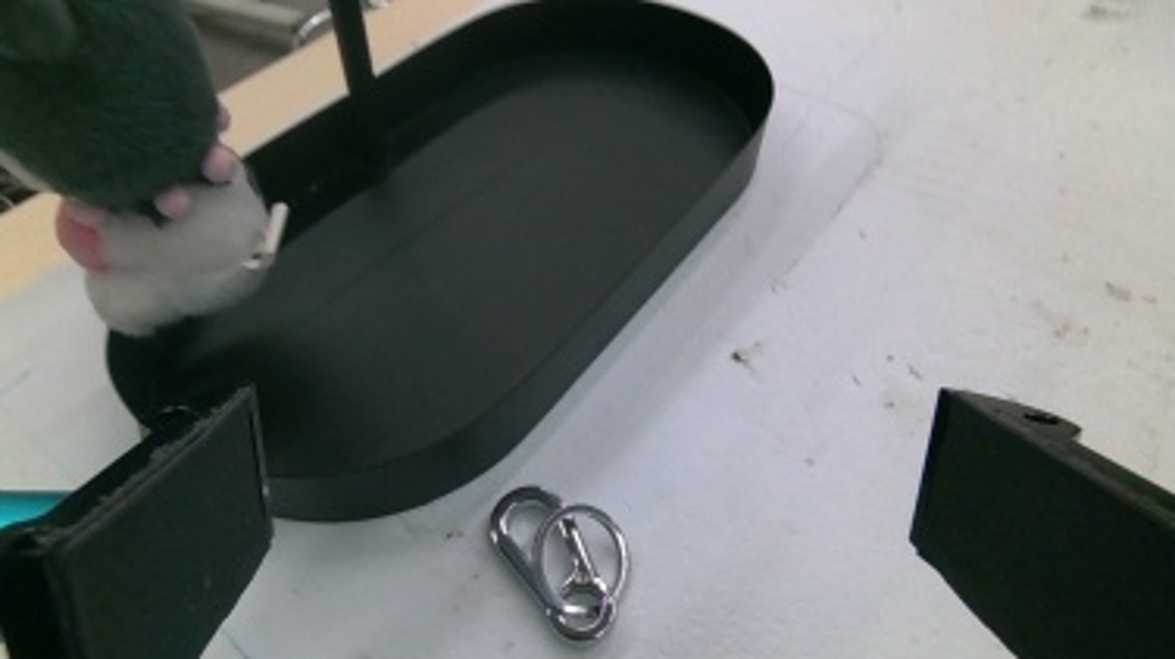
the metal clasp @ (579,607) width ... 3.1 centimetres.
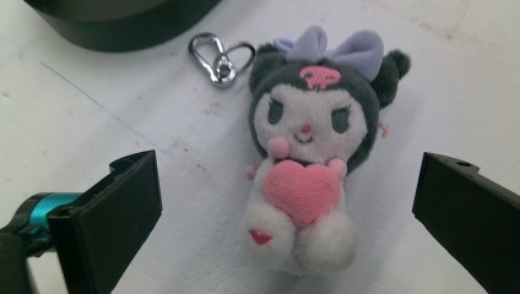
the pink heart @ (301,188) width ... 2.7 centimetres.
